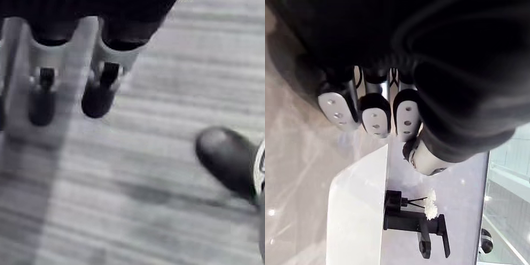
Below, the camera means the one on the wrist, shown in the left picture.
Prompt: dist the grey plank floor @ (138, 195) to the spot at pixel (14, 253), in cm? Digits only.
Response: 25.2

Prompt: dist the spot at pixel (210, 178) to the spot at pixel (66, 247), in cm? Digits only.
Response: 26.1

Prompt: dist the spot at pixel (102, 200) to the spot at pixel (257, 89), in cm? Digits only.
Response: 28.7

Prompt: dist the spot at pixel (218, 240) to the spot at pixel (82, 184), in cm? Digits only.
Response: 22.8

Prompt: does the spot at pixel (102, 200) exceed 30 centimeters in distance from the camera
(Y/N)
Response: Y.

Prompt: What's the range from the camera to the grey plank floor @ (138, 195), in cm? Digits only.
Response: 59.1

